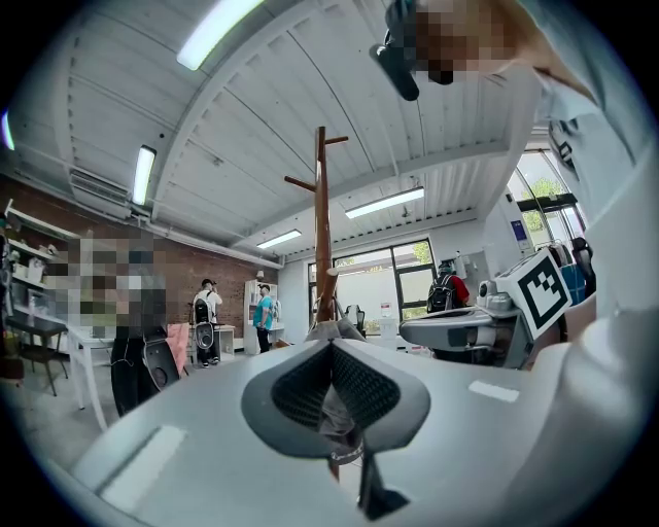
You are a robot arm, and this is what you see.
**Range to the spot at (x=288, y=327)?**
Approx. 4.44 metres.

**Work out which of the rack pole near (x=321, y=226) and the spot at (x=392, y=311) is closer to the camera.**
The rack pole near (x=321, y=226).

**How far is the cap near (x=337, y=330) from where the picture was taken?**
Approx. 0.17 metres.

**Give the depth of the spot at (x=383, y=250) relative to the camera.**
Approx. 3.82 metres.

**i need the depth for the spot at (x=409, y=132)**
Approx. 1.36 metres.

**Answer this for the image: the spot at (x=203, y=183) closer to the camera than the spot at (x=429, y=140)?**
No.

